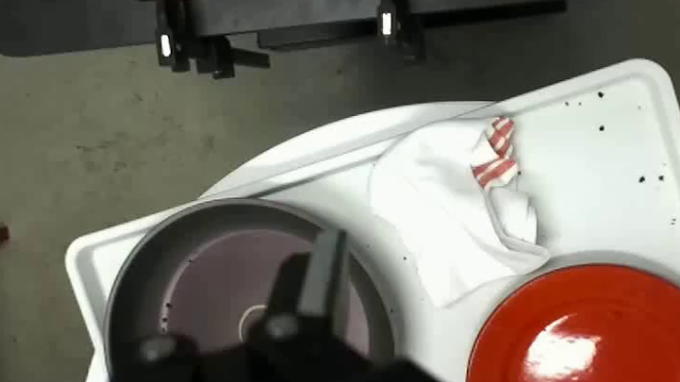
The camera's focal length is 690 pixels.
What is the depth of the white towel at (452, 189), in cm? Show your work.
Physical size ≈ 16.3 cm
Edge pixels: (427, 126), (489, 280)
Size in the image = √((489 - 427)² + (280 - 126)²) = 166 px
Distance from the camera = focal length · physical size / size in the image = 690 · 16.3 / 166 = 67.8 cm
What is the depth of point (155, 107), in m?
1.609
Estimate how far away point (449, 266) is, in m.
0.699
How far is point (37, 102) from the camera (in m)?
1.655
